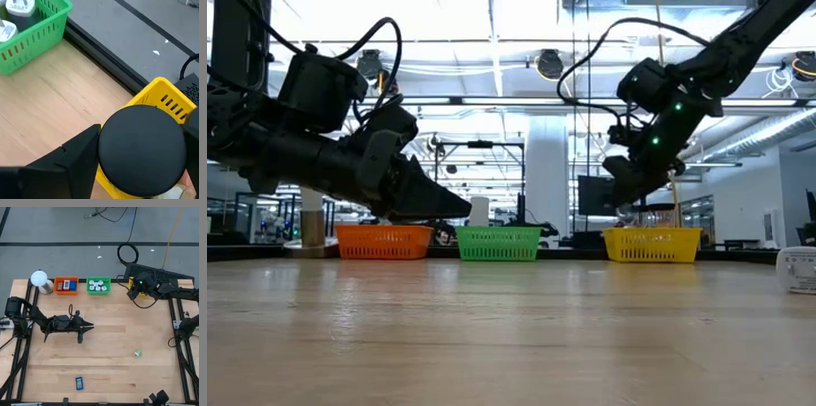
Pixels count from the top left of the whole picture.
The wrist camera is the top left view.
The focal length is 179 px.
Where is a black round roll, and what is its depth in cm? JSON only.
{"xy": [142, 142], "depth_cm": 8.3}
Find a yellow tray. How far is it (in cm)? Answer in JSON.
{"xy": [166, 102], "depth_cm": 19.4}
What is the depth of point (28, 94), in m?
0.207
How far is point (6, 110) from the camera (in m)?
0.195
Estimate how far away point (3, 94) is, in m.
0.201
